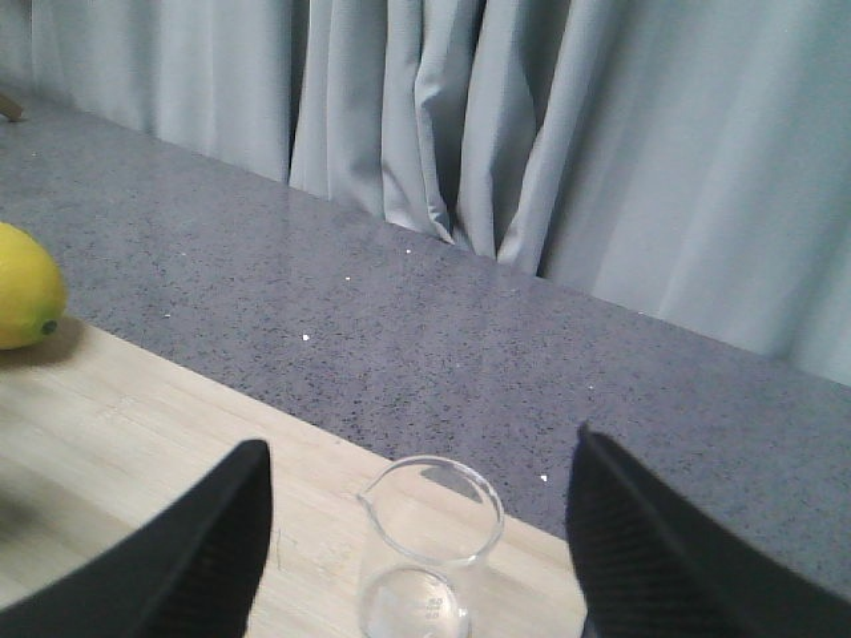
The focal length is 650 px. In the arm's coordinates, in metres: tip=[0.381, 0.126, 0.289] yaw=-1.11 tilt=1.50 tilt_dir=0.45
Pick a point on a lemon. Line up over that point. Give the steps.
Lemon: pixel (31, 278)
Where the gripper would land: below the picture
Offset right in the picture ≈ -0.192 m
Offset up in the picture ≈ 0.218 m
Picture right, in the arm's axes = (cos(yaw), sin(yaw)) = (cos(-1.11), sin(-1.11)) = (0.445, -0.896)
Picture up, in the arm's axes = (-sin(yaw), cos(yaw)) = (0.896, 0.445)
Move = offset right × picture right + offset up × picture up = -0.192 × (0.445, -0.896) + 0.218 × (0.896, 0.445) = (0.110, 0.269) m
New position = tip + move = (0.381, 0.126) + (0.110, 0.269) = (0.491, 0.395) m
Length of the move = √(0.110² + 0.269²) = 0.291 m
Lined up to begin with (within 0.02 m)? 0.291 ≥ 0.02, so no
